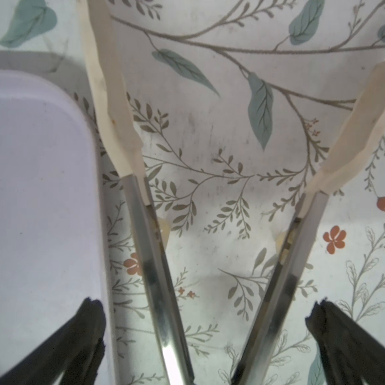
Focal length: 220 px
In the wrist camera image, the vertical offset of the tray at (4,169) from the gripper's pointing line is 44 millimeters up.
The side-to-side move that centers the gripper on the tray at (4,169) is 110 millimeters left.
